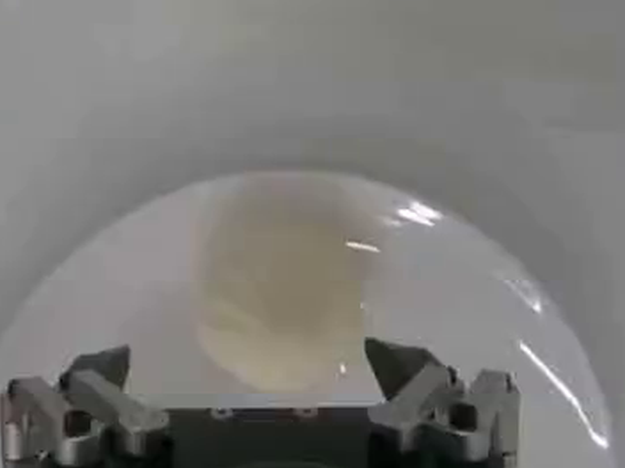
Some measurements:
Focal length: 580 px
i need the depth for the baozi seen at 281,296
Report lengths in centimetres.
approx. 29cm
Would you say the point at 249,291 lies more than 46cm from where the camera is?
no
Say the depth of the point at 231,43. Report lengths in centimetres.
approx. 29cm
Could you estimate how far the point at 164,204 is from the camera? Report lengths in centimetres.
approx. 26cm
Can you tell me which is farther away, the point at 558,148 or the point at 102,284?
the point at 558,148
